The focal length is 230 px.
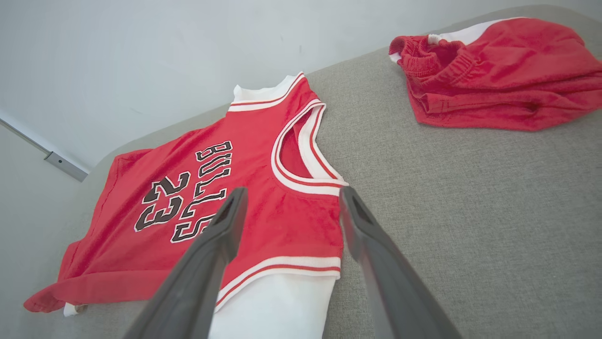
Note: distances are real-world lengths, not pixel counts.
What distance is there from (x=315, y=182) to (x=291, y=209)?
36 mm

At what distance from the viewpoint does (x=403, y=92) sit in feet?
0.906

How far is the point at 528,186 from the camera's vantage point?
167mm

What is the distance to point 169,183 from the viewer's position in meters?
0.337

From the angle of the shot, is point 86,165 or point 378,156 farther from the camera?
point 86,165

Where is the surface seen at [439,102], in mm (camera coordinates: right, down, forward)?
(131, -61, 214)

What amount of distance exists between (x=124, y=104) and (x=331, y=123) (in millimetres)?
733

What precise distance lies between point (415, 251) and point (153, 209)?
324 millimetres

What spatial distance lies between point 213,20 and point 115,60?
1.034ft

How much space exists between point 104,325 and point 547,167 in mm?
465

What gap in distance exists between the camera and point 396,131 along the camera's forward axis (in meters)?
0.241

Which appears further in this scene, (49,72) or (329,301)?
(49,72)

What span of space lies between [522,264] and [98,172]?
742 millimetres

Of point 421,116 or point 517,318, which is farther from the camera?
point 421,116

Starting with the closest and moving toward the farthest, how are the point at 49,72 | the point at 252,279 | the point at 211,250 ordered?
1. the point at 211,250
2. the point at 252,279
3. the point at 49,72

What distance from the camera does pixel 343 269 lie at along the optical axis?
0.600ft

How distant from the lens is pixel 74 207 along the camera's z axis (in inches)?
18.00

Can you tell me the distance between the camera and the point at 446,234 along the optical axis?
0.557 feet

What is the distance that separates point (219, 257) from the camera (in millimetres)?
73

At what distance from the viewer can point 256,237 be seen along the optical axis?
0.222m

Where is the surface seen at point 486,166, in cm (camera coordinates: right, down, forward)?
(15.5, -0.1, 18.6)

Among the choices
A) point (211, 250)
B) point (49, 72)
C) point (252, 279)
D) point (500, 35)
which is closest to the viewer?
point (211, 250)

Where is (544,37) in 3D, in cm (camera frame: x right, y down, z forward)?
(24.0, -12.7, 20.9)
